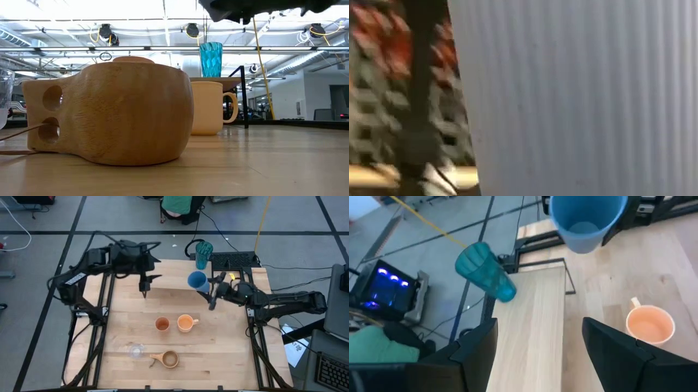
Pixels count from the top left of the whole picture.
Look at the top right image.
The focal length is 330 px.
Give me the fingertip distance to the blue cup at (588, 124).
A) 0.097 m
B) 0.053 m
B) 0.053 m

